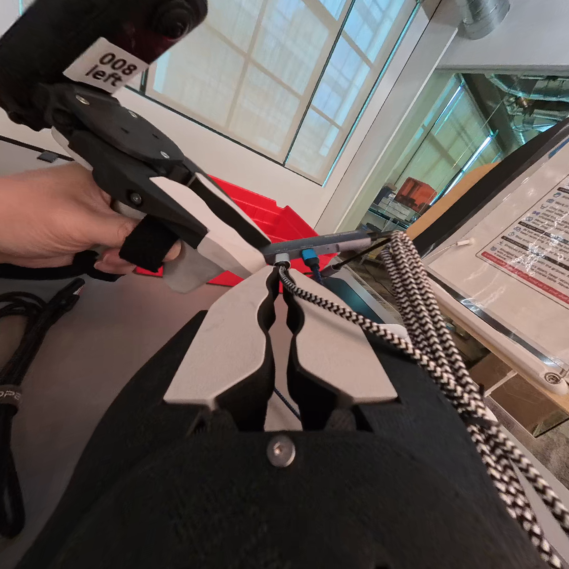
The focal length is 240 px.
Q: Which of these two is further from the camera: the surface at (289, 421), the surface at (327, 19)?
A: surface at (327, 19)
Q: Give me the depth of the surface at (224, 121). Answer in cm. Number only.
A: 247.2
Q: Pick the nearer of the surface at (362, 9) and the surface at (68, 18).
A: surface at (68, 18)
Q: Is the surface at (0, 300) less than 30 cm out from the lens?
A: yes
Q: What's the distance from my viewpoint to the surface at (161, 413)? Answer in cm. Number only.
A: 6.1
